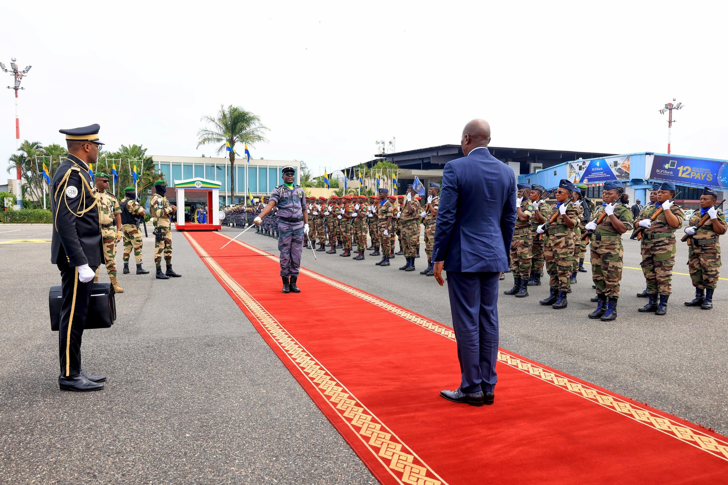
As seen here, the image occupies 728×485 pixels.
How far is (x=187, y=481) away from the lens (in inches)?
98.1

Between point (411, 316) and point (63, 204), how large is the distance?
13.5 feet

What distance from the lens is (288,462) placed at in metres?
2.68

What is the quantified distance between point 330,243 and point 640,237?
36.5 feet

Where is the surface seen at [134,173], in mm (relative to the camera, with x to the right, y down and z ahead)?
(-16053, -4869, 34219)

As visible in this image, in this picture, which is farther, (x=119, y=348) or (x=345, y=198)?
(x=345, y=198)

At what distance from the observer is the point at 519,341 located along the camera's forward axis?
5164 mm

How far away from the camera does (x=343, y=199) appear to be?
661 inches

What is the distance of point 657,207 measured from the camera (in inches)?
286

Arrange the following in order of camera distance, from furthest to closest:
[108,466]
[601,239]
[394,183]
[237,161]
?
1. [237,161]
2. [394,183]
3. [601,239]
4. [108,466]

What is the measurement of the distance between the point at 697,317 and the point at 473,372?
460cm

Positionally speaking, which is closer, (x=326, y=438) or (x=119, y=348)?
(x=326, y=438)

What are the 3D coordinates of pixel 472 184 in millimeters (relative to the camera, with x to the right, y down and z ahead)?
(764, -412, 3438)

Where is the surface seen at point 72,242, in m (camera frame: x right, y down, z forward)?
(-2.14, 0.00, 3.58)

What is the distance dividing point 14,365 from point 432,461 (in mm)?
3824

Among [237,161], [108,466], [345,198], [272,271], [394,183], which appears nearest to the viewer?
[108,466]

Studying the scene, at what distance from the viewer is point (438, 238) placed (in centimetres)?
350

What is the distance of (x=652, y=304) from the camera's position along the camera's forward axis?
684 cm

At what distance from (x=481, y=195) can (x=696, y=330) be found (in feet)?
13.1

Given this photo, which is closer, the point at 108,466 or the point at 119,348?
the point at 108,466

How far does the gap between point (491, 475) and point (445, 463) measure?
0.83 ft

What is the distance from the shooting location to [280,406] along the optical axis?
3426mm

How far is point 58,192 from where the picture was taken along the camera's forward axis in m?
3.64
